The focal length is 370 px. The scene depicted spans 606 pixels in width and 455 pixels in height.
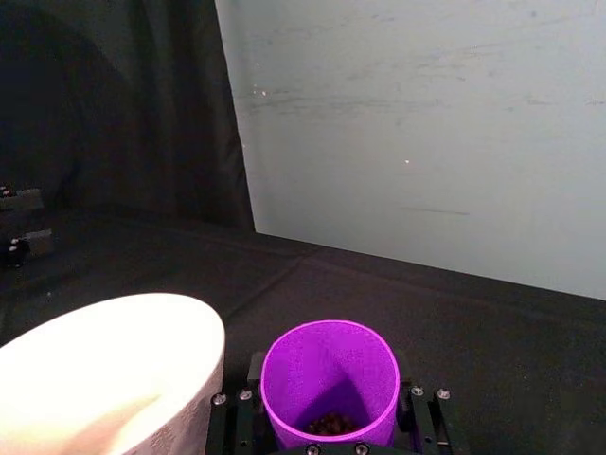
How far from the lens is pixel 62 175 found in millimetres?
760

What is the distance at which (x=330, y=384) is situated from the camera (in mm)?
168

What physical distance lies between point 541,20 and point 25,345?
65.9 centimetres

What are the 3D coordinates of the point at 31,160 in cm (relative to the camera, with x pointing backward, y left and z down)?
(-72.7, 53.3, -13.3)

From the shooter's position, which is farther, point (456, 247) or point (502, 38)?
point (456, 247)

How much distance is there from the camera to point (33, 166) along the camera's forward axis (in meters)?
0.730

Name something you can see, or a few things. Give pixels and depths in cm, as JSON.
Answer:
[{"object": "beans", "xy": [329, 423], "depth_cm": 16.8}]

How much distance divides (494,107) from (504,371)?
0.449 m

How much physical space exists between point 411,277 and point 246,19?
66.5cm

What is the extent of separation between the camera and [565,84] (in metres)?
0.508

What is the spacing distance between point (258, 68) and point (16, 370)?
2.389 ft

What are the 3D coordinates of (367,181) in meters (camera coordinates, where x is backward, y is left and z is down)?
(-0.740, -0.130, -0.092)

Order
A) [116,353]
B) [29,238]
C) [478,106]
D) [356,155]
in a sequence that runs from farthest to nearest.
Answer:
[356,155], [478,106], [29,238], [116,353]

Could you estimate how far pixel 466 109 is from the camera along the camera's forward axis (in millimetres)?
590

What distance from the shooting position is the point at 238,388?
0.881ft

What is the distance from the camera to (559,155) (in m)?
0.541

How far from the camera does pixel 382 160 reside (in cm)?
70.6

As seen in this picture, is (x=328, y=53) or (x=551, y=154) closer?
(x=551, y=154)
